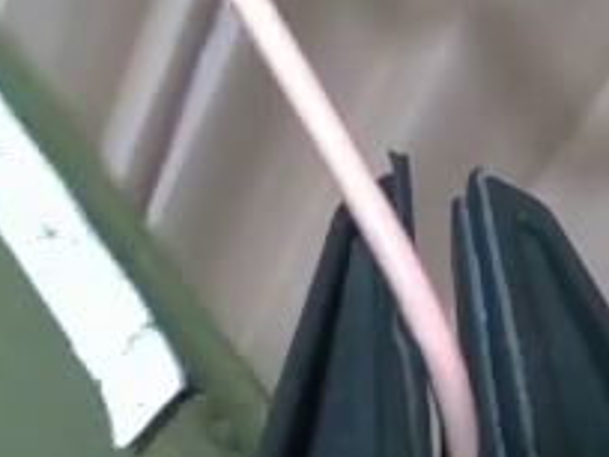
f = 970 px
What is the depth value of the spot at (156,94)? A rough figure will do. 860 mm
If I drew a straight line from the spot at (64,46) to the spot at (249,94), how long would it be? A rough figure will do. 157 mm
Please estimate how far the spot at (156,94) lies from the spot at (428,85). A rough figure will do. 272 mm
